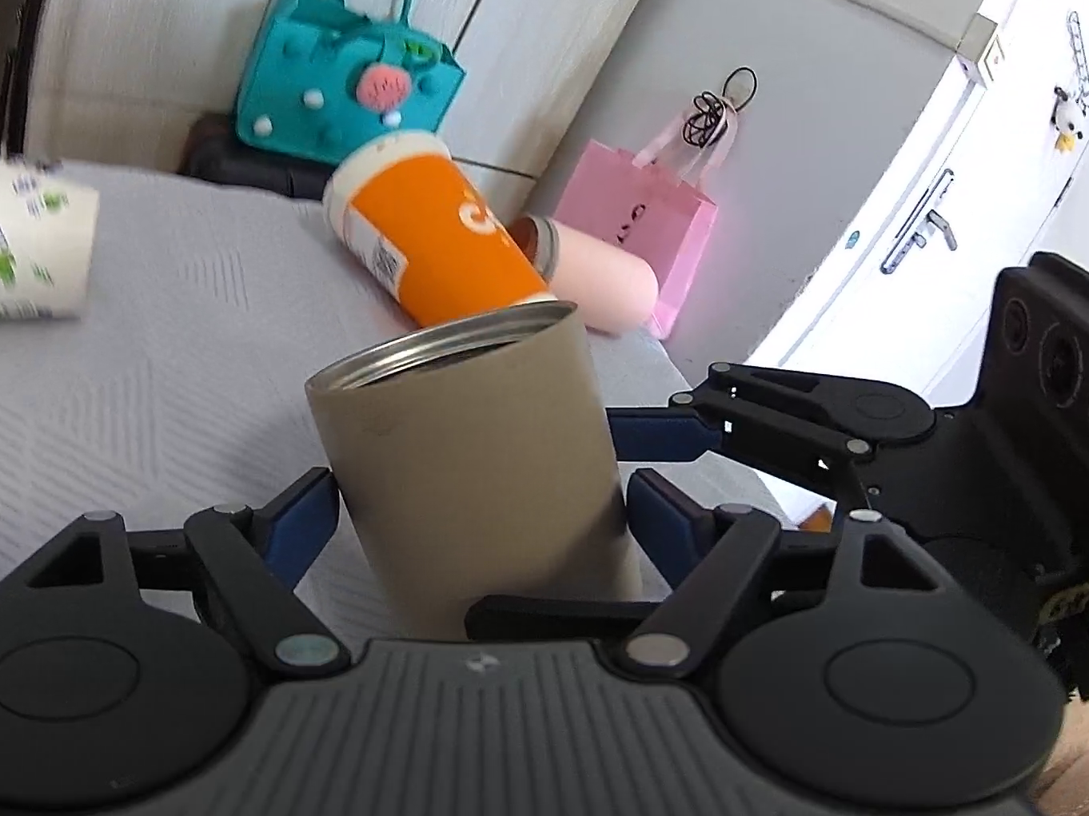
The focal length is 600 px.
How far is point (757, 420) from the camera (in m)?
0.169
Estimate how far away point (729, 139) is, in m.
0.905
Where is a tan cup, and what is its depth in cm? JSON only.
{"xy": [472, 461], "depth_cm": 12.0}
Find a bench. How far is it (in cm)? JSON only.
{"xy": [32, 437], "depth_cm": 16.2}
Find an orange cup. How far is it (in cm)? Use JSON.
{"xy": [440, 237], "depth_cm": 29.3}
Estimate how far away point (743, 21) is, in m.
0.899
